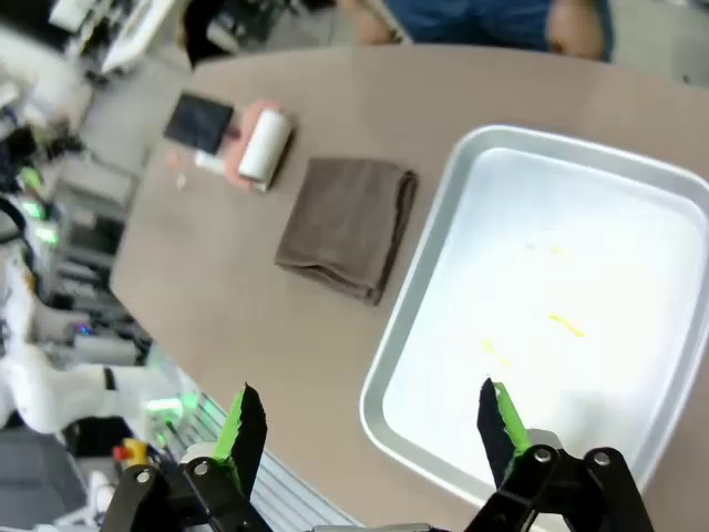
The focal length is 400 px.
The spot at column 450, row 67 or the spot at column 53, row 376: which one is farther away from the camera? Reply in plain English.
My answer is the spot at column 53, row 376.

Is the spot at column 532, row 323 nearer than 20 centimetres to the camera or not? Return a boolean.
False

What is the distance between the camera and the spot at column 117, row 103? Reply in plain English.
I'd say 342.9 centimetres.

